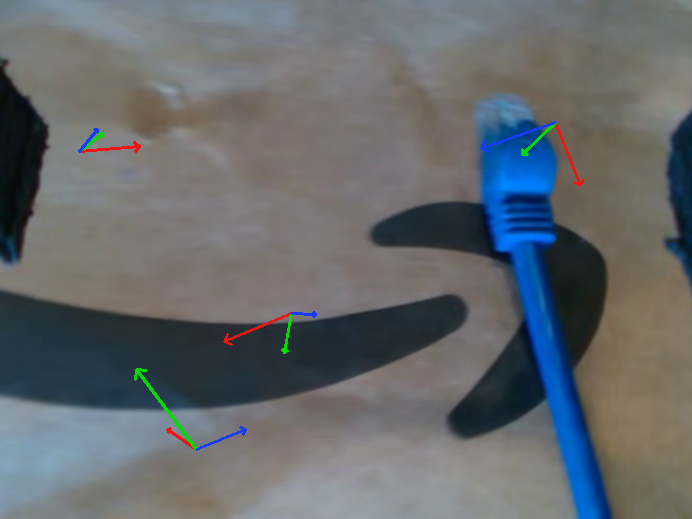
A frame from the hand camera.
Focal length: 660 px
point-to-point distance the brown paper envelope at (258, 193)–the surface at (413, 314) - 49 millimetres
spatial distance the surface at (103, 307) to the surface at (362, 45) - 95 millimetres
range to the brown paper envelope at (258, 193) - 165 millimetres
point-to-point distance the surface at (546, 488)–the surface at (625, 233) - 64 millimetres
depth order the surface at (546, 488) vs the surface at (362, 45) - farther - the surface at (362, 45)
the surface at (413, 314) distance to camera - 155 millimetres
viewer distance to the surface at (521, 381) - 151 millimetres
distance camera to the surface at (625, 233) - 162 millimetres
